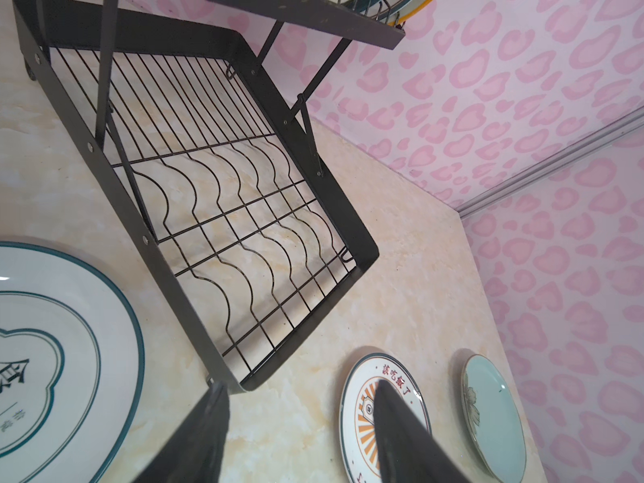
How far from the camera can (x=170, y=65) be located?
371mm

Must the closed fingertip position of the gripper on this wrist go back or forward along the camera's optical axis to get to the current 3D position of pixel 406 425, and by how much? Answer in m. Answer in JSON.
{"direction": "back", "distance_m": 0.021}

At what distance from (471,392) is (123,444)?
1.892ft

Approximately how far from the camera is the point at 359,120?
651mm

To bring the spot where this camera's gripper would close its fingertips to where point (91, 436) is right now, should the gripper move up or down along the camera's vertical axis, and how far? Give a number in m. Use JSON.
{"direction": "down", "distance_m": 0.090}

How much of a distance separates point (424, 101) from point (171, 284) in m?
0.628

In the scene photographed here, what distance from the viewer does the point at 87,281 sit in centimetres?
21.8

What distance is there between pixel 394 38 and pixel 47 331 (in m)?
0.410

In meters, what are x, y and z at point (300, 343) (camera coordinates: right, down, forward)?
(-0.023, 0.098, 0.275)

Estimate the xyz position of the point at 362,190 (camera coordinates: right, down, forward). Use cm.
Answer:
(8.5, -10.5, 60.4)

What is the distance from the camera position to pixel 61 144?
26.1cm

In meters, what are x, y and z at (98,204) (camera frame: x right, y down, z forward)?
(-0.234, -0.037, 0.263)

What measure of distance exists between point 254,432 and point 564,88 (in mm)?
846

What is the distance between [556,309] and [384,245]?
0.500 metres

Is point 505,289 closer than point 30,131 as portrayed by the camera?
No

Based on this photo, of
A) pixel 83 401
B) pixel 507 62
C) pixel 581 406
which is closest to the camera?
pixel 83 401

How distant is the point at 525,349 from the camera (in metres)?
0.747

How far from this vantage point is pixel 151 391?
0.234 m

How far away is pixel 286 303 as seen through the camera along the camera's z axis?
343 mm

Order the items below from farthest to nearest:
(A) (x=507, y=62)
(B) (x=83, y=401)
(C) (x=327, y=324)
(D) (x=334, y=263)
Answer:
(A) (x=507, y=62)
(D) (x=334, y=263)
(C) (x=327, y=324)
(B) (x=83, y=401)

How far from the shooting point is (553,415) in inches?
26.69

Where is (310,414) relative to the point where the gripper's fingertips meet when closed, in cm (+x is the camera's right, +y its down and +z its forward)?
(-0.6, 14.5, 23.4)

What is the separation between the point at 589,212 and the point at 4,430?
1.055 metres

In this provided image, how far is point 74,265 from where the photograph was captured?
0.214m

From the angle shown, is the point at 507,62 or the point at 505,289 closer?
the point at 507,62

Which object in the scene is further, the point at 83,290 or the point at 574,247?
the point at 574,247

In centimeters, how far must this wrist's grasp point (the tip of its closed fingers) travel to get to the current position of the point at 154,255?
19.5
